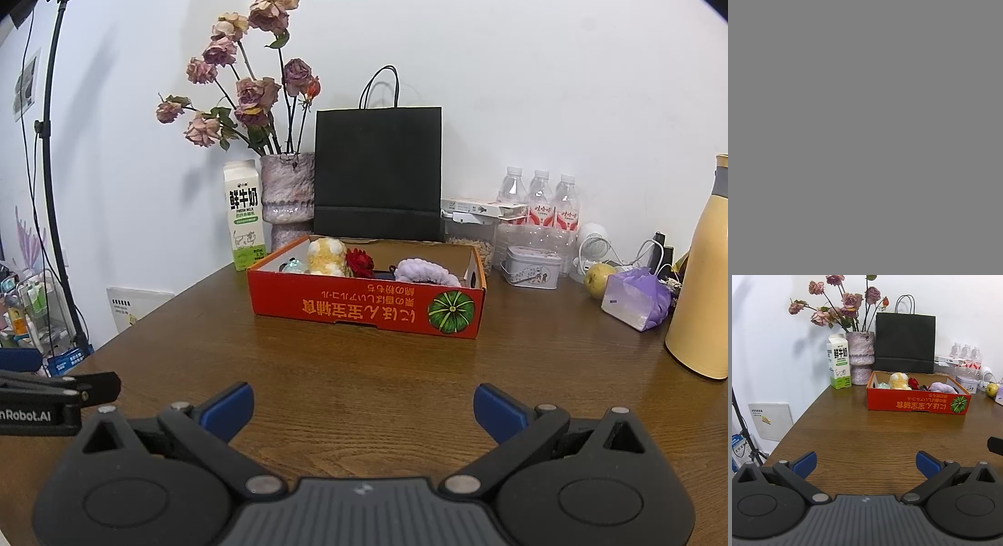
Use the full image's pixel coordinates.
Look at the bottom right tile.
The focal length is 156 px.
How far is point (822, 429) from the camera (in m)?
0.39
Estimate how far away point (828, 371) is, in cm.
78.5
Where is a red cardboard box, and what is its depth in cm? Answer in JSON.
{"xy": [917, 403], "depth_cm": 43.2}
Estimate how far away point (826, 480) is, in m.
0.24
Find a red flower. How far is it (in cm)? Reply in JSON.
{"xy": [914, 382], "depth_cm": 48.1}
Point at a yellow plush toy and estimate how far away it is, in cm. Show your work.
Pixel: (898, 381)
Endpoints: (888, 380), (908, 381)
Size in the image = sqrt((908 - 888)**2 + (381 - 380)**2) = 20 px
Real size ~ 6.1 cm
Depth = focal length * real size / size in the image = 156 * 6.1 / 20 = 47.6 cm
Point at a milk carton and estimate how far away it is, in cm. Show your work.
Pixel: (838, 363)
Endpoints: (828, 362), (849, 360)
Size in the image = sqrt((849 - 828)**2 + (362 - 360)**2) = 21 px
Real size ~ 8.6 cm
Depth = focal length * real size / size in the image = 156 * 8.6 / 21 = 63.9 cm
